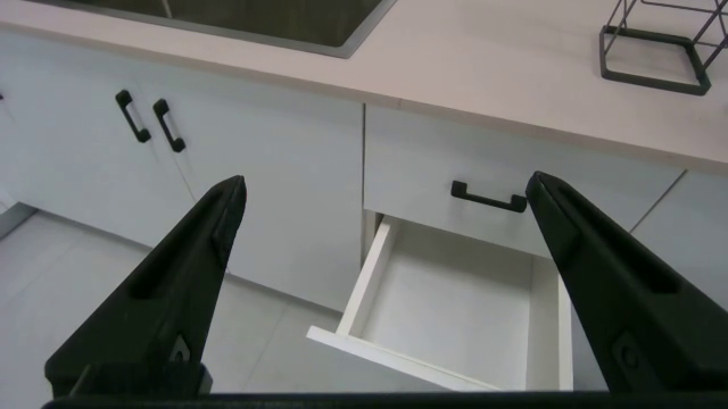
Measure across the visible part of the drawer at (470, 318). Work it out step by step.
Actual size ≈ 32.4 cm
Edges: (355, 287), (570, 345)
Size in pixels = √((570 − 355)² + (345 − 287)²) = 223 px
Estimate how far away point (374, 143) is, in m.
0.525
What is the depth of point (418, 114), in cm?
46.8
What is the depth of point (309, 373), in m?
0.929
